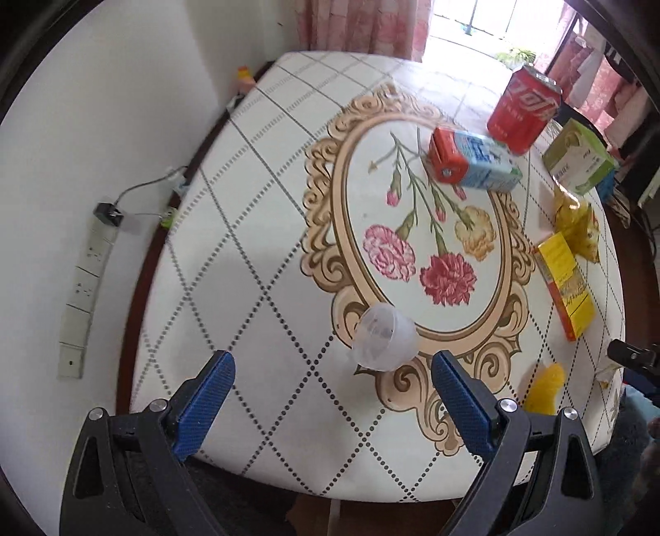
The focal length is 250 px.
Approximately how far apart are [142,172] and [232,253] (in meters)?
0.588

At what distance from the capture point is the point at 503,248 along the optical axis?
0.186 metres

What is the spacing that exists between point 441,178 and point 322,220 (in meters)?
0.116

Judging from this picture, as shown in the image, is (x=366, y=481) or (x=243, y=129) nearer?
(x=366, y=481)

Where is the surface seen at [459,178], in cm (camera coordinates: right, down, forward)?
(11.5, -9.1, 19.4)

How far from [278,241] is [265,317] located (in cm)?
5.8

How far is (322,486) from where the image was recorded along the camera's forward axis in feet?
0.441

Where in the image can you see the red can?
(523, 108)

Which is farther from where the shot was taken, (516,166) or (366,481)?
(516,166)

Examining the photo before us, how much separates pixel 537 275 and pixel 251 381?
0.259m

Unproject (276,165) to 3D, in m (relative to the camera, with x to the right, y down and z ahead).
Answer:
(-0.050, -0.105, 0.212)

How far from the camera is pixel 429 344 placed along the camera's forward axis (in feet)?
0.540

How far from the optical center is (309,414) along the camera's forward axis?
15.2 centimetres

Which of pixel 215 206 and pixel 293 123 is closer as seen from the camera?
pixel 215 206

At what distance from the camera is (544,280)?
0.580 feet

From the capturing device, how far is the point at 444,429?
14.5 cm

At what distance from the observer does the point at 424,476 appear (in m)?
0.134

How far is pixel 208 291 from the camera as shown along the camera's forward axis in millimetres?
177
